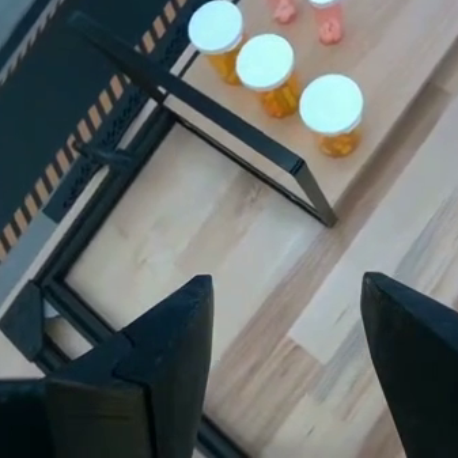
Q1. Do the jaws appear to the right of the round white cap at (330, 102)? Yes or no?
A1. No.

Q2. Does the distance from the fingertips to the small pale bottle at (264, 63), in a straight line, come to more than 60 centimeters? Yes or no?
A2. No.

